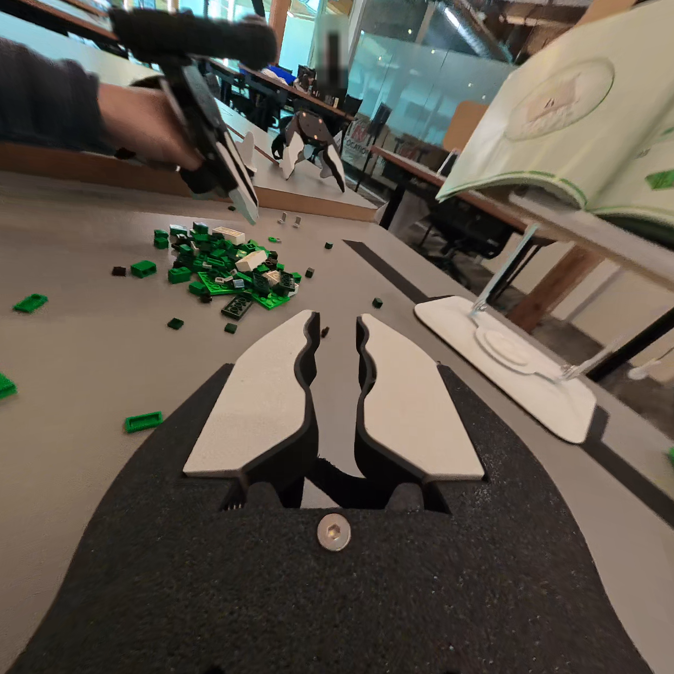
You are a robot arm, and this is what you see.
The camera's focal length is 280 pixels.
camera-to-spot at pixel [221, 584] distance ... 4.3 cm
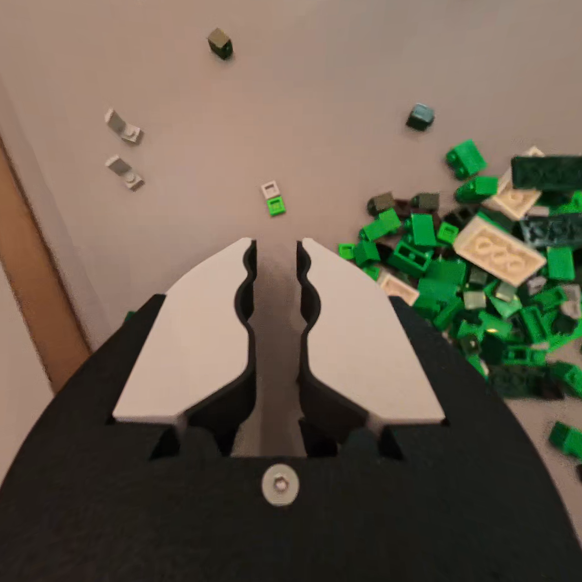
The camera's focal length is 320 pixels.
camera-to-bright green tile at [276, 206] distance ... 15.8 cm
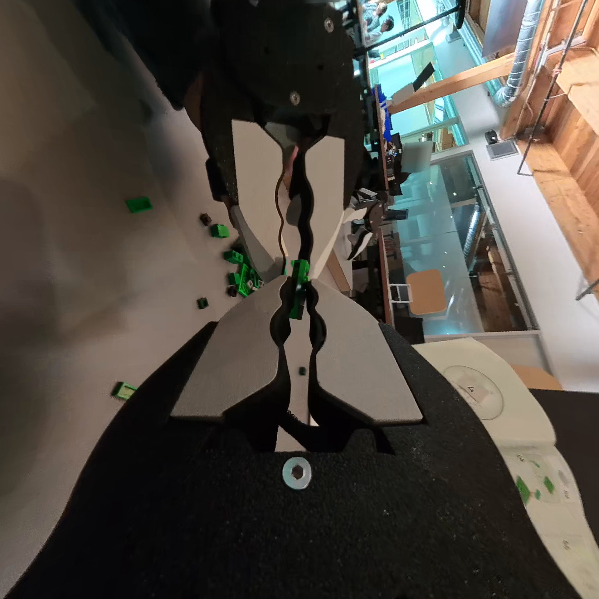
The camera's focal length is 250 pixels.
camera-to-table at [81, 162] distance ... 13.7 cm
